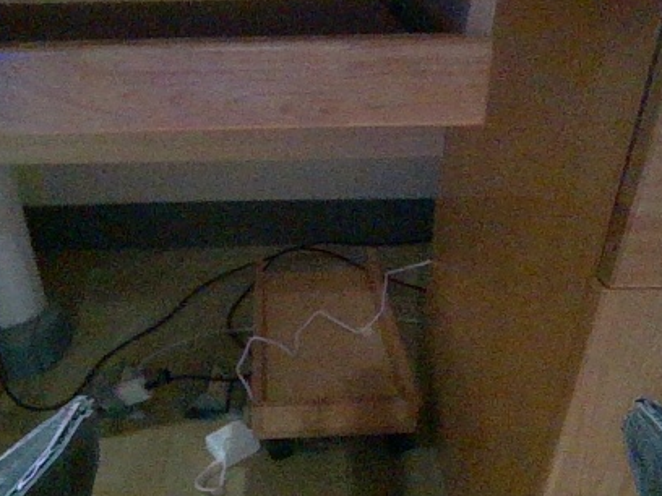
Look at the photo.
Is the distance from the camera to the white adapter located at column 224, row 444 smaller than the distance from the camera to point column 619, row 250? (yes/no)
No
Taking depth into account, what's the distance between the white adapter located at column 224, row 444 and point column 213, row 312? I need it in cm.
37 centimeters
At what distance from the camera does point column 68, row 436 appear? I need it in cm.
9 centimeters
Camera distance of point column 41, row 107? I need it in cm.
36 centimeters
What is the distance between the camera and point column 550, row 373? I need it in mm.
531 millimeters
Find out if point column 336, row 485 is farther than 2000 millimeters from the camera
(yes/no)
No
